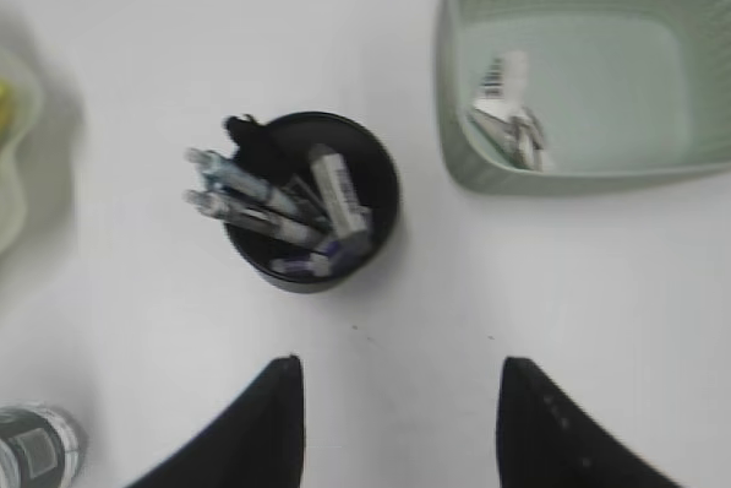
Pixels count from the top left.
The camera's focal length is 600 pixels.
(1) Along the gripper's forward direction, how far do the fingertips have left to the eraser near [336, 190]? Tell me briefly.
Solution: About 0.185 metres, forward only.
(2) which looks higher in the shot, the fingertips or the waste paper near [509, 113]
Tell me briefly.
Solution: In the shot, the waste paper near [509, 113] appears higher than the fingertips.
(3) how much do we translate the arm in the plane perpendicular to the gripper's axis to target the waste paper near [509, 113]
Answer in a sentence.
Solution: Move 0.077 metres to the right and 0.009 metres up.
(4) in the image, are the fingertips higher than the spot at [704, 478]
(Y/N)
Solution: Y.
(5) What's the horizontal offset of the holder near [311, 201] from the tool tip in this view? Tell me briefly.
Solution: Approximately 0.044 metres to the left.
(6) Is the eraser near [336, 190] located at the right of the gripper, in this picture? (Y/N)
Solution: N
